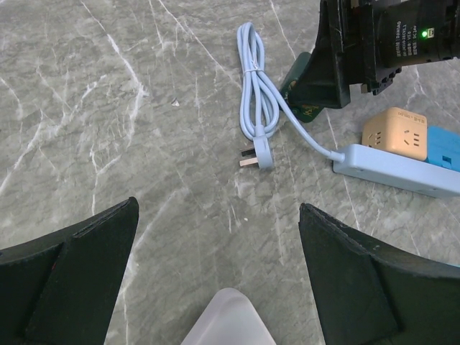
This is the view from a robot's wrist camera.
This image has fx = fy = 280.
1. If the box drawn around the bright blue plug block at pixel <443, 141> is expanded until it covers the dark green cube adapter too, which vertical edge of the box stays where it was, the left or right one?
Right.
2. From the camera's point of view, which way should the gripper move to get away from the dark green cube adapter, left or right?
Left.
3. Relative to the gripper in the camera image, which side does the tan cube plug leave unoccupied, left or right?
Left.
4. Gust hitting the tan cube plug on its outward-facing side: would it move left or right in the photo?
Left.
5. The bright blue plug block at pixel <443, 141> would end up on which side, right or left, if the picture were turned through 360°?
Right.
